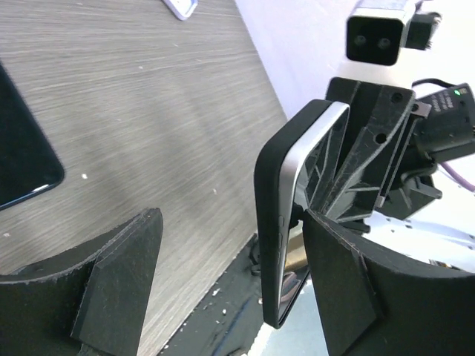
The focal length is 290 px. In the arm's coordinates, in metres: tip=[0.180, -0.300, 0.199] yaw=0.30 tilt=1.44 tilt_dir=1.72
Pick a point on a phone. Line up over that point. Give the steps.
Phone: at (283, 157)
Spot straight below the gripper: (231, 215)
Gap right in the image ≈ -0.015 m (measured parallel to the ground, though from here the point appears right of the landing spot)
Gap up in the image ≈ 0.011 m
Image right, in the arm's axes = (cos(yaw), sin(yaw)) = (cos(0.30), sin(0.30)) = (0.955, 0.296)
Image up, in the arm's axes = (-sin(yaw), cos(yaw)) = (-0.296, 0.955)
Move = gap right × image right + gap up × image up = -0.015 × (0.955, 0.296) + 0.011 × (-0.296, 0.955) = (-0.018, 0.006) m
New position = tip + move = (0.180, -0.300) + (-0.018, 0.006) = (0.162, -0.294) m
Distance to move = √((-0.018)² + 0.006²) = 0.019 m
Lined up to begin with (within 0.02 m)? 0.019 < 0.02, so yes
